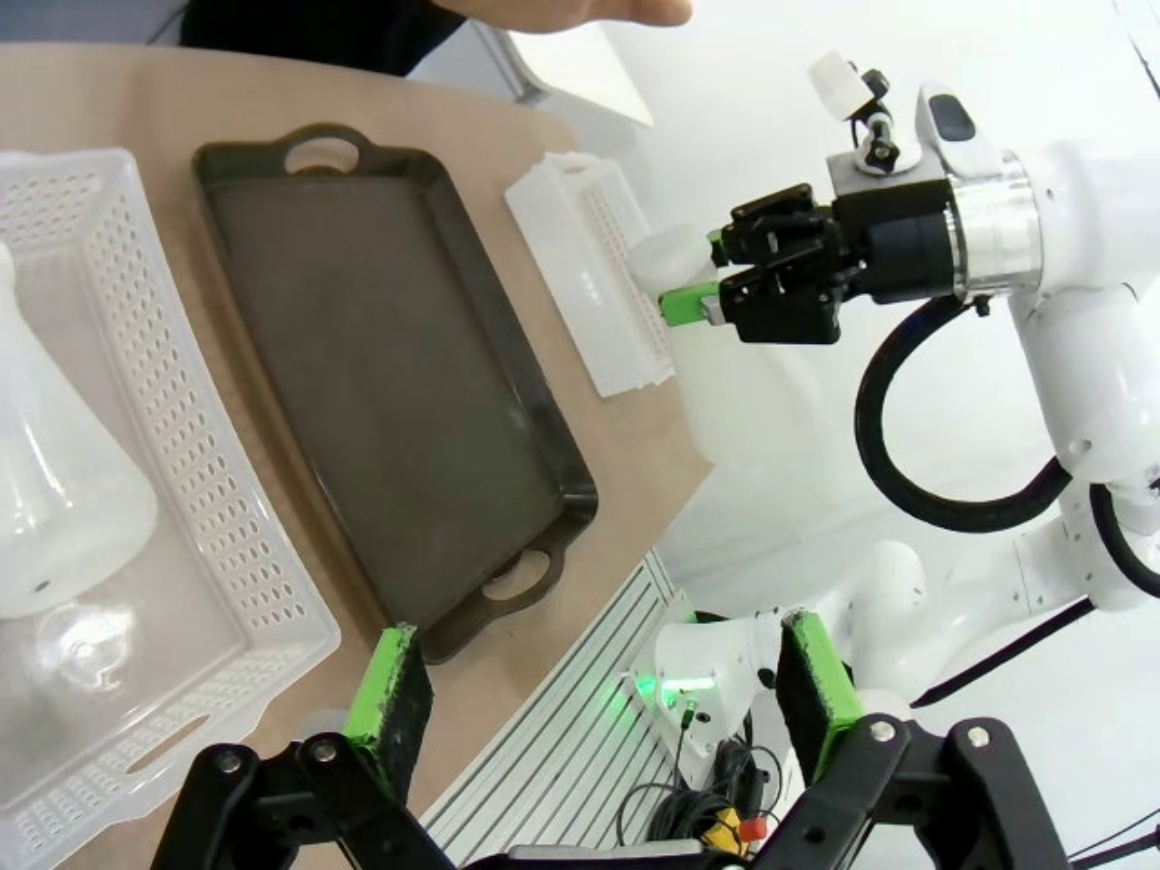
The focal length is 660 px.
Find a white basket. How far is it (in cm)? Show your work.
Location: (606, 309)
Endpoints: (549, 155), (658, 382)
Size in the image = sqrt((658 - 549)^2 + (382 - 155)^2) = 252 px
Real size ≈ 28.7 cm
Distance from the camera = focal length * real size / size in the image = 660 * 28.7 / 252 = 75.2 cm
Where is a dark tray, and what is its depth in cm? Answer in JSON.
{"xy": [428, 426], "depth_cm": 50.9}
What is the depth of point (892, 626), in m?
0.727
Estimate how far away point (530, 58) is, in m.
0.997
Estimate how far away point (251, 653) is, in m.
0.321
